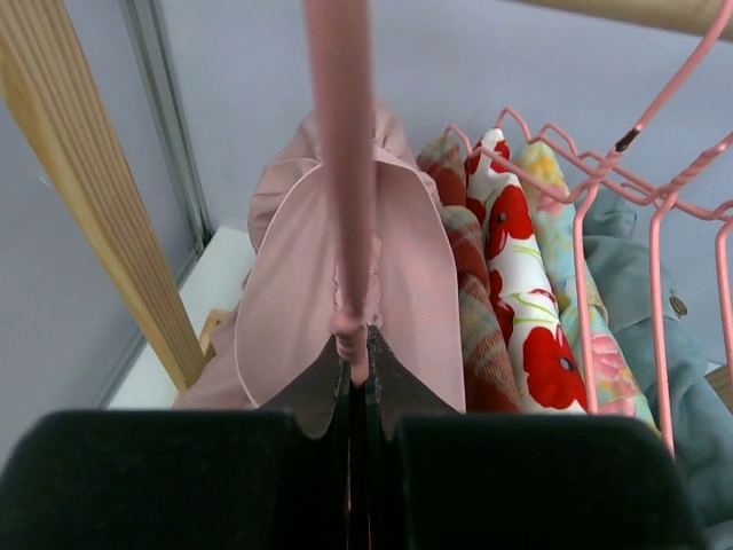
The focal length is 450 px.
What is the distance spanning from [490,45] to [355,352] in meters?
0.42

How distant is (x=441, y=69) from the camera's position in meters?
0.46

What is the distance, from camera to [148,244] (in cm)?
33.2

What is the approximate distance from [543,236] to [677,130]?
0.788ft

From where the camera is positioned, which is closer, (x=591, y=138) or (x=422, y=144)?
(x=591, y=138)

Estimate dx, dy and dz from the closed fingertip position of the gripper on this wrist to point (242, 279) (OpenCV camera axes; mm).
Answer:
(-198, -19, 561)

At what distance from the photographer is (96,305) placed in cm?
56.0

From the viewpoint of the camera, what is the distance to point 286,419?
0.03 meters

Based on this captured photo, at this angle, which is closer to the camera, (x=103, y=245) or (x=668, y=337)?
(x=103, y=245)

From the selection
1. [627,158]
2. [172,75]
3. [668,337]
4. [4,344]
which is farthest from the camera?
[172,75]

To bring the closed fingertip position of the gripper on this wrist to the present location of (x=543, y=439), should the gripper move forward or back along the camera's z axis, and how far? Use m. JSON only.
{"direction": "back", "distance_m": 0.116}

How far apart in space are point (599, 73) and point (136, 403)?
65.6 centimetres

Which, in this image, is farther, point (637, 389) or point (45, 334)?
point (45, 334)

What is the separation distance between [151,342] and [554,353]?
13.16 inches

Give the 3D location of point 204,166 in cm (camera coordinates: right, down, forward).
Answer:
(-24.4, -16.8, 66.3)

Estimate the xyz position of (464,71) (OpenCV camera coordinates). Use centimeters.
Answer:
(9.9, -21.4, 45.9)

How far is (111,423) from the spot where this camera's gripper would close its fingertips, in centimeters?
11.7

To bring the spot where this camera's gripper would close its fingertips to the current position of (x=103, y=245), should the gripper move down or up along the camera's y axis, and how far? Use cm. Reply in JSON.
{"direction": "up", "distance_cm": 4.1}

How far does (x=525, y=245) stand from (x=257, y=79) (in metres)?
0.38

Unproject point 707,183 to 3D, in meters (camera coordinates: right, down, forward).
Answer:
(0.376, -0.106, 0.490)

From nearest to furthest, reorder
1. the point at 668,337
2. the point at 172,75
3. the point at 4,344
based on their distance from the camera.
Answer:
the point at 668,337, the point at 4,344, the point at 172,75

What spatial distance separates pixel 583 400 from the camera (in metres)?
0.26

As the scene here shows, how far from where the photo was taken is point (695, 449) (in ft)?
0.92

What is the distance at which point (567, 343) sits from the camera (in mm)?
288

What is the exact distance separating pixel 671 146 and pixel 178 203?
656mm

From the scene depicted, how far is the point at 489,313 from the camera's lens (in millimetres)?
285

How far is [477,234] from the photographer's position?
320mm
